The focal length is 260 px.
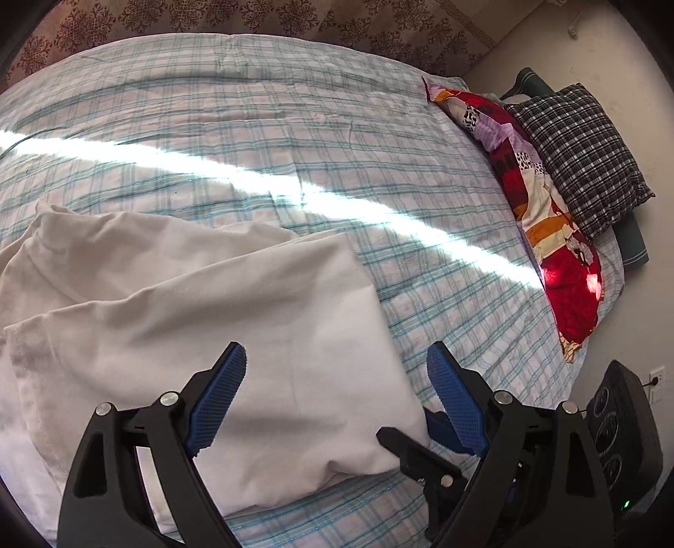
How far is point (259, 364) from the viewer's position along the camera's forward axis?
148 millimetres

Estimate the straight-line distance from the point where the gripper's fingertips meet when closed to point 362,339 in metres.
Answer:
0.037

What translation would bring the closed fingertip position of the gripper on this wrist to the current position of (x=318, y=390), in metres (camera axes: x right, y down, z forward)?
(-0.010, 0.036, 0.020)

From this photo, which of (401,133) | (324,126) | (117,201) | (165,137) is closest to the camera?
(117,201)

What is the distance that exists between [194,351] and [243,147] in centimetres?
18.7

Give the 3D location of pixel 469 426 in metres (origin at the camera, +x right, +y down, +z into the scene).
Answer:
(0.045, 0.050, 0.068)

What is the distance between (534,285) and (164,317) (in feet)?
1.637

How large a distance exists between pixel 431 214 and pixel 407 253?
3.00 inches

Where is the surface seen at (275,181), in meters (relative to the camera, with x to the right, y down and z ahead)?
(-0.053, -0.085, 0.217)

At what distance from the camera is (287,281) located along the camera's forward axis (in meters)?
0.165

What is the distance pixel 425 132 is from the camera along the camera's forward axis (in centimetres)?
36.9

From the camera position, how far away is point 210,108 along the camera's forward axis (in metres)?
0.214

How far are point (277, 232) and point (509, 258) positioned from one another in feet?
1.173

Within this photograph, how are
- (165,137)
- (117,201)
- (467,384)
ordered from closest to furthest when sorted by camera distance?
(467,384)
(117,201)
(165,137)

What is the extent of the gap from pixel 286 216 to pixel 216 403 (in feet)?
0.534

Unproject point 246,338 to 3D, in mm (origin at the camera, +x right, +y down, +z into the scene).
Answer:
(-55, 38, 151)

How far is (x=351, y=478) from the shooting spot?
0.505 feet

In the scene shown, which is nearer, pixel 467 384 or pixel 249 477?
pixel 467 384

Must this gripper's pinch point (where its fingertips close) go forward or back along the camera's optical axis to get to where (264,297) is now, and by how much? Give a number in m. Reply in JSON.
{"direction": "forward", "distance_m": 0.027}

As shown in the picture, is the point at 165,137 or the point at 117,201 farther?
the point at 165,137

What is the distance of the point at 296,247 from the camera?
0.169 meters

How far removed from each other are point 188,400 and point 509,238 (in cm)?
46.5

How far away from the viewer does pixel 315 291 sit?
0.173 metres

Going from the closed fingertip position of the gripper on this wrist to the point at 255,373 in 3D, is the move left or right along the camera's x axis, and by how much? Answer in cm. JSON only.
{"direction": "left", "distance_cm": 4.7}

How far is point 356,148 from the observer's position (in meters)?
0.279

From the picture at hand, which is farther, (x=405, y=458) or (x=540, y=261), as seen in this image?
(x=540, y=261)

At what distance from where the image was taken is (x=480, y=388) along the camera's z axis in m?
0.075
